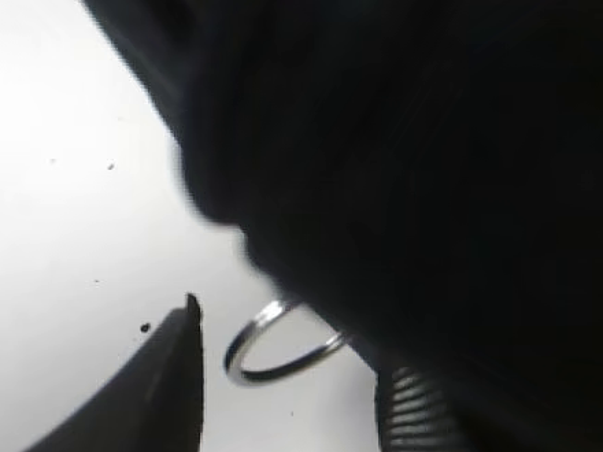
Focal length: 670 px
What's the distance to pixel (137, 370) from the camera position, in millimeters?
93 mm.
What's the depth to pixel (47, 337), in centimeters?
22.3 cm.
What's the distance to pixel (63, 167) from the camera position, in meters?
0.253 m.
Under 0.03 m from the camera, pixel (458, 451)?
No.
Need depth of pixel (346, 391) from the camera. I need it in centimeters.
19.1 cm.
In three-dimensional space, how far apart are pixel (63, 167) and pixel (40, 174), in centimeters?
1.0 cm.
